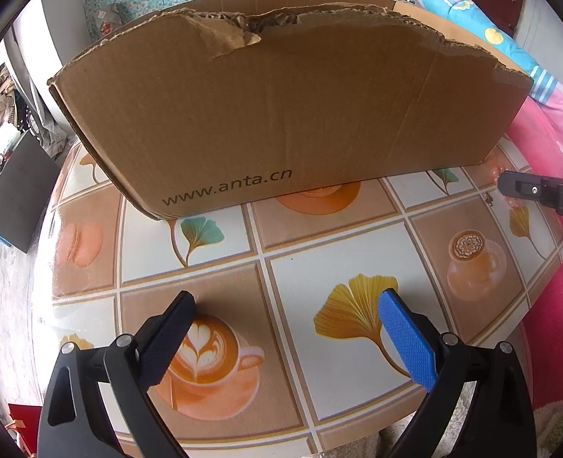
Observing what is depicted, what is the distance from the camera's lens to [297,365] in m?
0.10

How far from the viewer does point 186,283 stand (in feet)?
0.40

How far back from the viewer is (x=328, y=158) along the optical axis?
0.12 m

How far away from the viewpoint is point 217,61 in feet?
0.20

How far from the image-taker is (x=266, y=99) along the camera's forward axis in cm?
8.1

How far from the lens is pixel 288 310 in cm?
11.3

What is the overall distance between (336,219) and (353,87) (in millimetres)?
78

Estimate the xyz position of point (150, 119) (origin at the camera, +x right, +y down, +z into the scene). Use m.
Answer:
(-0.052, -0.043, 0.073)

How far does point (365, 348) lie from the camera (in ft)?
0.33

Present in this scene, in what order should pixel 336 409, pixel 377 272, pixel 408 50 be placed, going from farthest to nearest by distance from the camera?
pixel 377 272
pixel 336 409
pixel 408 50

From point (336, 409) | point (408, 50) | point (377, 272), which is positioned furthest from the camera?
point (377, 272)

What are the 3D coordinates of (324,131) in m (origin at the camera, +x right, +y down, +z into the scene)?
(0.021, -0.047, 0.103)

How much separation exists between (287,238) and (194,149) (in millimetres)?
70

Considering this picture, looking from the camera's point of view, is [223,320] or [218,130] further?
[223,320]

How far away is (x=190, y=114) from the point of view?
77mm

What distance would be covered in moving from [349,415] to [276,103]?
0.15 m

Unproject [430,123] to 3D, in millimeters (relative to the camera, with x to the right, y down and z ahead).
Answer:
(89, -63, 106)

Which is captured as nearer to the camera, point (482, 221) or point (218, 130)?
point (218, 130)

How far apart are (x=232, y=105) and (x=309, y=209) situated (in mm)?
80

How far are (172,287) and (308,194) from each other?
10.1 centimetres

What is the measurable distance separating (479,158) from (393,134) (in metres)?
0.13

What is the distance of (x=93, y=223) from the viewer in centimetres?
14.0

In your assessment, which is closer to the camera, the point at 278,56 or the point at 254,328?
the point at 278,56
